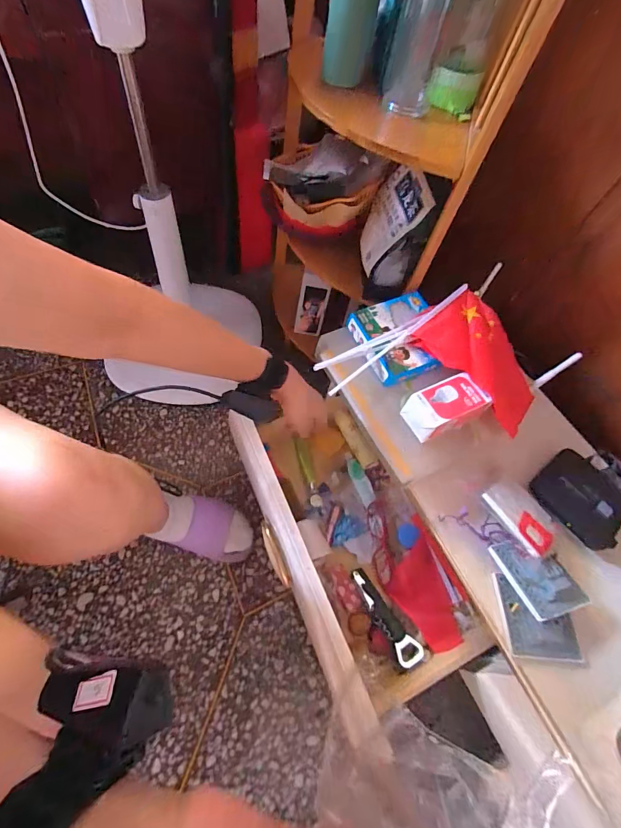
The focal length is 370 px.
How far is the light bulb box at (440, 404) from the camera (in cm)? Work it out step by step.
Edge pixels: (406, 424), (479, 387)
Physical size ≈ 11.0 cm
Size in the image = √((479 - 406)² + (424 - 387)²) = 82 px
Depth = focal length · physical size / size in the image = 370 · 11.0 / 82 = 49.6 cm
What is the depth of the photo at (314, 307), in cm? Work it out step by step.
Edge pixels: (315, 275), (304, 335)
Physical size ≈ 14.7 cm
Size in the image = √((315 - 304)² + (335 - 275)²) = 61 px
Depth = focal length · physical size / size in the image = 370 · 14.7 / 61 = 89.2 cm
